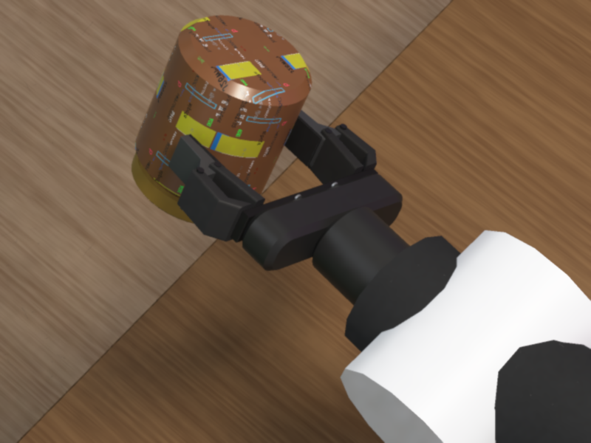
The estimated depth of the spot at pixel column 321, row 167 from the camera is four feet.
The distance from the camera to the jar at column 221, row 105 is four feet.
The spot at pixel column 173, row 164 lies at roughly four feet from the camera.
Between the spot at pixel column 173, row 164 and the spot at pixel column 97, row 96, the distance is four feet.
In camera coordinates, the spot at pixel column 316, row 234 has a depth of four feet.
The nearer to the camera, of the spot at pixel column 97, row 96 and the spot at pixel column 431, row 391, is the spot at pixel column 431, row 391.
